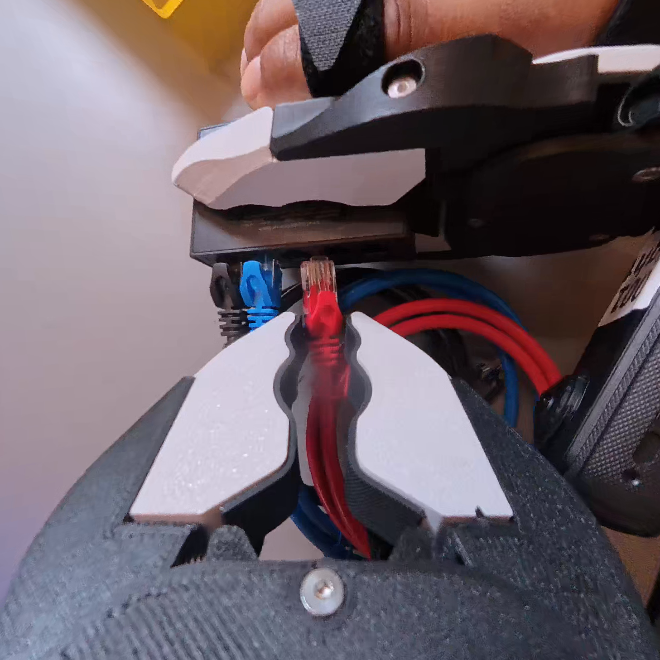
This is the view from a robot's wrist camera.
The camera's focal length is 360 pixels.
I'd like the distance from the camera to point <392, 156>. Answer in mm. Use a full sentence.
The camera sees point <392, 156> at a depth of 95 millimetres.
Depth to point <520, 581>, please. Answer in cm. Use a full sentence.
The camera is separated from point <520, 581> by 5.4 centimetres.
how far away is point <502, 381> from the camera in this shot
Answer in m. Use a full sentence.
Along the camera's viewing axis, point <502, 381> is 0.187 metres out.
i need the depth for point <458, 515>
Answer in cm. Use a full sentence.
Point <458, 515> sits 6.3 centimetres from the camera.
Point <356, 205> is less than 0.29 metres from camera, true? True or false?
True
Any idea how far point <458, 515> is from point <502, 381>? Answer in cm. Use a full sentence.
Measured point to point, point <458, 515> and point <502, 381> are 14.1 centimetres apart.
